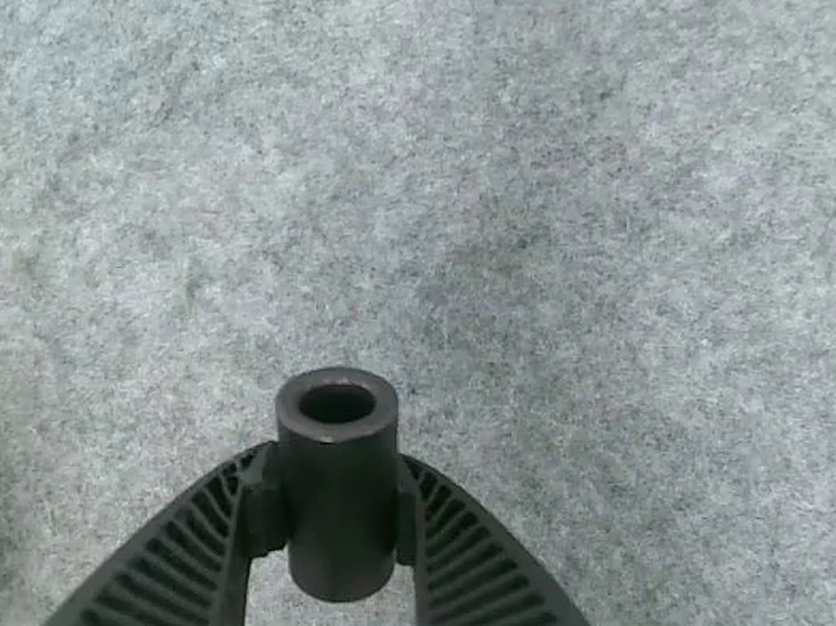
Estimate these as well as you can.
[request] How long is the black sleeve physically, in cm?
[reply] 4.1
[request] Can you estimate how wide the black sleeve actually is, in cm?
[reply] 2.6
[request] Need depth of the black sleeve from the camera. Use cm.
[reply] 11.5
